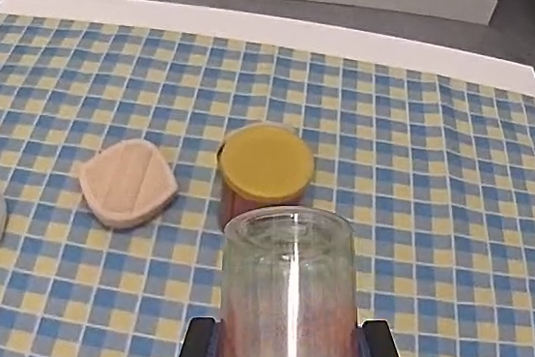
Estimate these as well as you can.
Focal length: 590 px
Is the beige compact at (126, 186) more than 20 cm wide, edge to edge? Yes or no? -> No
Is it the yellow-lidded jar at (266, 169) or the checkered tablecloth at (480, 212) that's farther from the camera? -> checkered tablecloth
